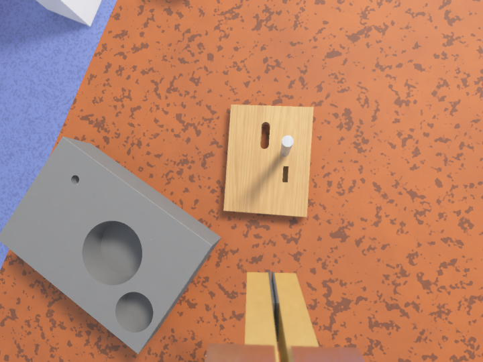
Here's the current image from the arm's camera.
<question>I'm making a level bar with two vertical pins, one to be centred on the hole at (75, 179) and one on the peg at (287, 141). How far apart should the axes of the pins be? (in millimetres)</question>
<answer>181</answer>
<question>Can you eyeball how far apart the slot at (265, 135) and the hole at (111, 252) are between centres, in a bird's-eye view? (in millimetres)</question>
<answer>163</answer>
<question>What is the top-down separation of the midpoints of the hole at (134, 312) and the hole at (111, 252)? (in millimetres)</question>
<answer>52</answer>
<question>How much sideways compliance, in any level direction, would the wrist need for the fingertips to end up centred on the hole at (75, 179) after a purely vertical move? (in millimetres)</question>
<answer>177</answer>
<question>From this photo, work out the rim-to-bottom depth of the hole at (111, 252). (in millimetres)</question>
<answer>25</answer>
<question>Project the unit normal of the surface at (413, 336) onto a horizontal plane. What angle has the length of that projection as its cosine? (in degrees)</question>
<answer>90</answer>
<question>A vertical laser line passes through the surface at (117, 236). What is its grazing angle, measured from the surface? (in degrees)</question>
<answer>90</answer>
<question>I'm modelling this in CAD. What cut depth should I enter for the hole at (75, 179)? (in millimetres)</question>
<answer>6</answer>
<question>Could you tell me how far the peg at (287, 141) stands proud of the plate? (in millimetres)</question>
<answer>56</answer>
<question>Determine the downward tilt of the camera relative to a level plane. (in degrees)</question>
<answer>83</answer>
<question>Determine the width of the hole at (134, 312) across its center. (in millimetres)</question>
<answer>33</answer>
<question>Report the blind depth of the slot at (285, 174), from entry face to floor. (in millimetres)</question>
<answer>8</answer>
